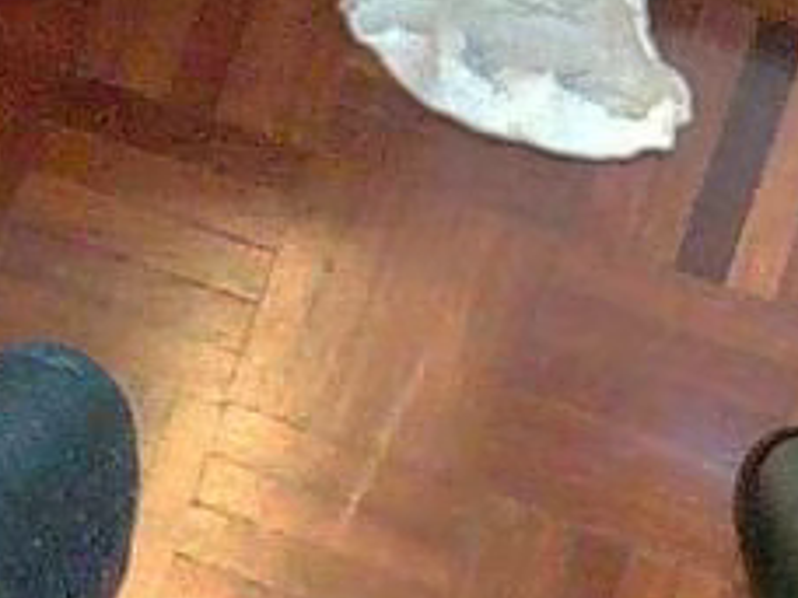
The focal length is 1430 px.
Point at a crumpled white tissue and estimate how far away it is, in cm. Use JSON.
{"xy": [530, 50], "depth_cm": 66.9}
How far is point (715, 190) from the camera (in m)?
0.679
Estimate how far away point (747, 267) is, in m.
0.677
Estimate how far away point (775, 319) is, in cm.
67.6
